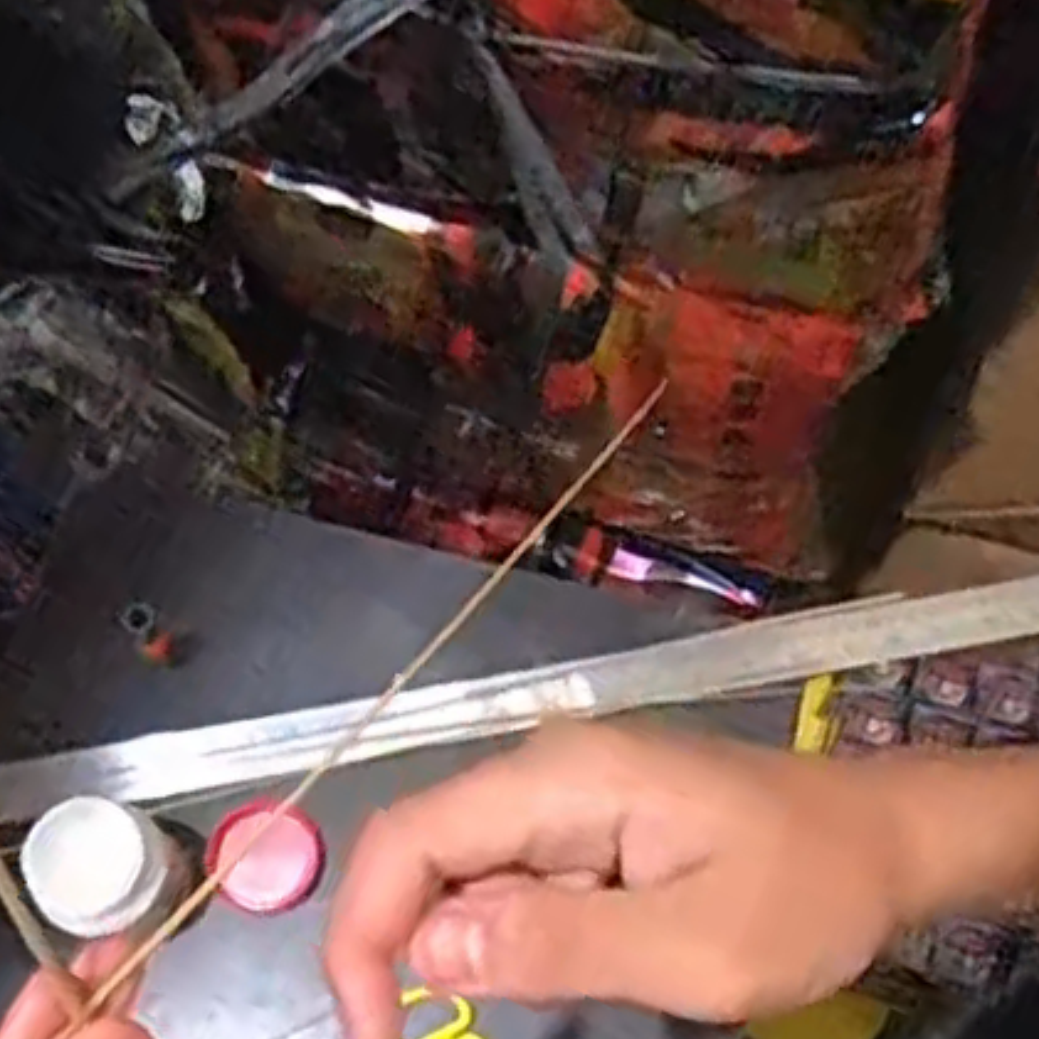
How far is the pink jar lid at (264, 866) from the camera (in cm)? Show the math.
Opposite edges: (204, 858), (326, 857)
Physical size ≈ 5.8 cm
Size in the image = √((326 - 204)² + (858 - 857)²) = 122 px
Focal length ≈ 1380 px
Depth = focal length · physical size / size in the image = 1380 · 5.8 / 122 = 65.6 cm
